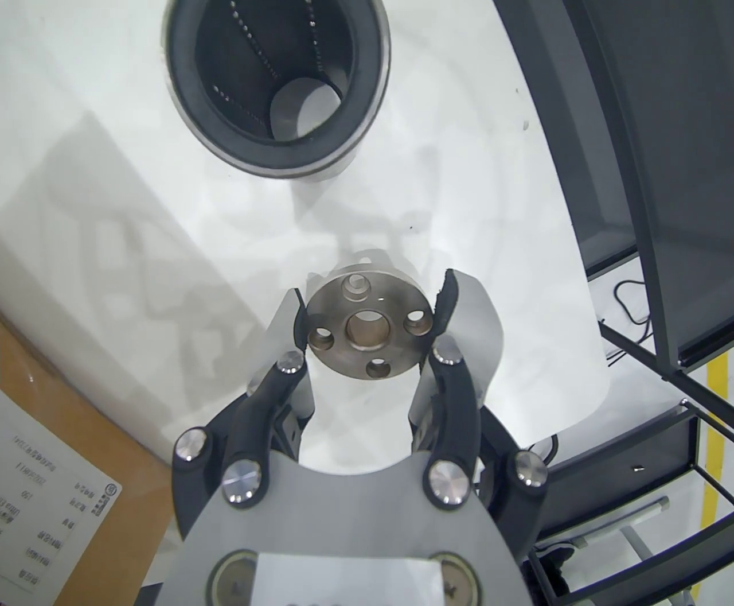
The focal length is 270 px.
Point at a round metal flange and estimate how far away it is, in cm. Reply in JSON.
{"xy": [367, 329], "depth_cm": 12.0}
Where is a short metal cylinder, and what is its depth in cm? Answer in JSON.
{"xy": [275, 86], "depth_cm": 11.1}
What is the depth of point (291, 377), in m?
0.088
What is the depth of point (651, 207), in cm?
32.2
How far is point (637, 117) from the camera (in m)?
0.290
